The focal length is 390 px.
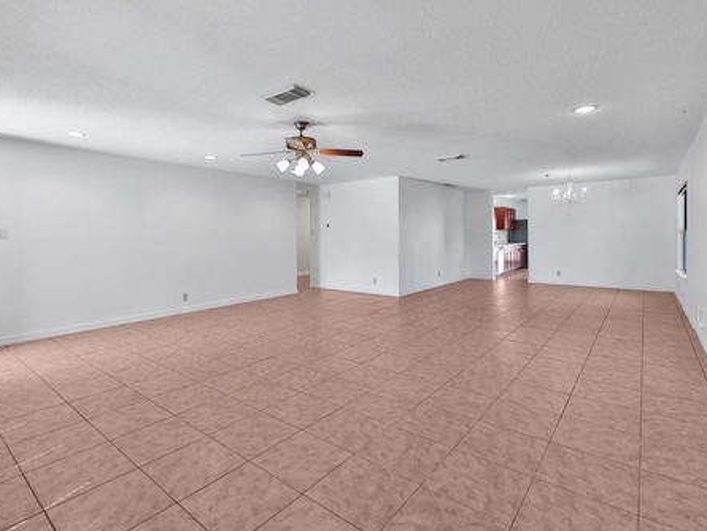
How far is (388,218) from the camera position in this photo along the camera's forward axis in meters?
8.04

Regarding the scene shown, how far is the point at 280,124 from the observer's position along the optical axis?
13.1 feet

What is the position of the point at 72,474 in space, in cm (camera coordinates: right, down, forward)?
(-155, 114, 204)

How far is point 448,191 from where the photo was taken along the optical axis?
32.9 ft

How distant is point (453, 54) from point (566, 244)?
8296 mm

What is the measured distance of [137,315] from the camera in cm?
570

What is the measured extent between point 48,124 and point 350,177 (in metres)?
5.13

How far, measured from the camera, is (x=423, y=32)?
2.29m

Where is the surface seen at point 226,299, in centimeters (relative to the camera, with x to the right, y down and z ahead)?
(-239, 62, 704)

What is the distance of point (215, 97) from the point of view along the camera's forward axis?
317 centimetres

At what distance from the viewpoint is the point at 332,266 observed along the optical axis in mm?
8973

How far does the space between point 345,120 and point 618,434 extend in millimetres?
3339

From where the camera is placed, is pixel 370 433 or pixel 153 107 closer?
pixel 370 433

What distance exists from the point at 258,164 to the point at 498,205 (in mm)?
9689

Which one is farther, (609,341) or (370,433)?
(609,341)

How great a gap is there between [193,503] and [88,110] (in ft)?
11.3

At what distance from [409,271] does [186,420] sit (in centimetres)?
628

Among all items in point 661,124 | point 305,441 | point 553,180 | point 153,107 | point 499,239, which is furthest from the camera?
point 499,239

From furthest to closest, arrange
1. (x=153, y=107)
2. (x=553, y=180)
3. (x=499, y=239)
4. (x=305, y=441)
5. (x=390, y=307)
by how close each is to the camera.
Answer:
(x=499, y=239), (x=553, y=180), (x=390, y=307), (x=153, y=107), (x=305, y=441)

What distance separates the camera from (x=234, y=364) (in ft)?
12.6

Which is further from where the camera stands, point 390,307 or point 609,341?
point 390,307

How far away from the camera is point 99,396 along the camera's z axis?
9.93 feet

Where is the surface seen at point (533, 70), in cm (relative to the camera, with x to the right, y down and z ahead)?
(128, -142, 290)
